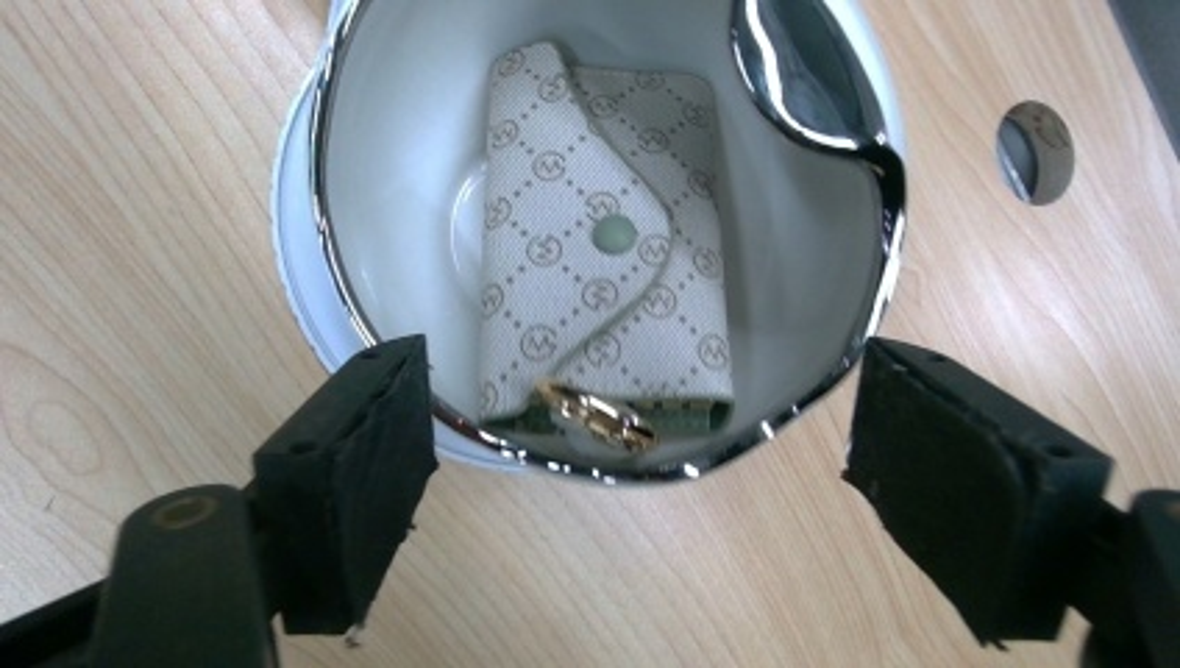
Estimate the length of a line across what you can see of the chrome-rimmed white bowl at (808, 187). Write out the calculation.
Actual size ≈ 12.2 cm
Edges: (321, 242), (900, 242)
Size in the image = 900 - 321 = 579 px
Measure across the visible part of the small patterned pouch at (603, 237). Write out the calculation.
Actual size ≈ 5.9 cm
Edges: (485, 235), (718, 239)
Size in the image = √((718 - 485)² + (239 - 235)²) = 233 px
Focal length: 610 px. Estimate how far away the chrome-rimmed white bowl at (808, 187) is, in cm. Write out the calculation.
Distance = focal length · actual size / size in the image = 610 · 12.2 / 579 = 12.9 cm
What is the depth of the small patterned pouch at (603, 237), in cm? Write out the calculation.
Distance = focal length · actual size / size in the image = 610 · 5.9 / 233 = 15.4 cm
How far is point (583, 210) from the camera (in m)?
0.151
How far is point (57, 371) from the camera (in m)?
0.172
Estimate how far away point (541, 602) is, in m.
0.211
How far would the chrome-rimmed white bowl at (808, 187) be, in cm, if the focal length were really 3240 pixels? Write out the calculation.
Distance = focal length · actual size / size in the image = 3240 · 12.2 / 579 = 68.3 cm
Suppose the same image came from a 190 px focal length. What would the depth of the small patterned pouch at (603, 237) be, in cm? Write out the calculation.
Distance = focal length · actual size / size in the image = 190 · 5.9 / 233 = 4.8 cm
